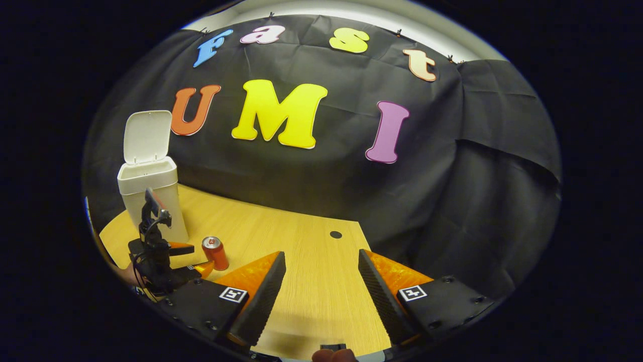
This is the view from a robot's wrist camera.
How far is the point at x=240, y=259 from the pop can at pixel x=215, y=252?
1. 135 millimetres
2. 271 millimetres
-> 1. 135 millimetres
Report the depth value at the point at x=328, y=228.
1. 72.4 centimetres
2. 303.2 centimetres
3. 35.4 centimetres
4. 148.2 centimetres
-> 1. 72.4 centimetres
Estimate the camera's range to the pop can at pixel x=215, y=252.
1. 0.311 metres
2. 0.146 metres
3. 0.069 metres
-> 1. 0.311 metres
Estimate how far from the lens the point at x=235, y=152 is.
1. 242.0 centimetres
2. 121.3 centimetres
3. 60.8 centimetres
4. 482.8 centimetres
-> 3. 60.8 centimetres
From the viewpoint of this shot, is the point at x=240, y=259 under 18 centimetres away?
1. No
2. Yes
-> 1. No
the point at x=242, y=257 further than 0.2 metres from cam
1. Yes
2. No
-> 1. Yes
